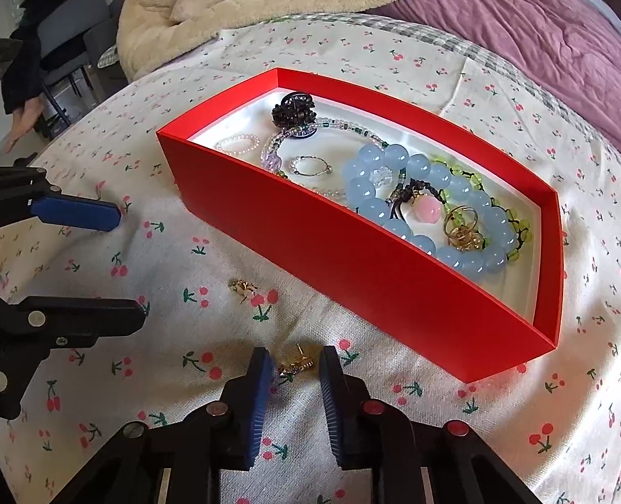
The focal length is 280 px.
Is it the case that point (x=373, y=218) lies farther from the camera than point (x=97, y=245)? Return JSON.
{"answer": false}
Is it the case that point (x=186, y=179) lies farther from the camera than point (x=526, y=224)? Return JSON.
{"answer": true}
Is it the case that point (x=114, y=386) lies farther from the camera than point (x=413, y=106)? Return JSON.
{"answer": false}
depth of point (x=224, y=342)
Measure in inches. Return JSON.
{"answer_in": 4.4}
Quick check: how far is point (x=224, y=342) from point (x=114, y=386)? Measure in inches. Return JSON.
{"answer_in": 2.4}
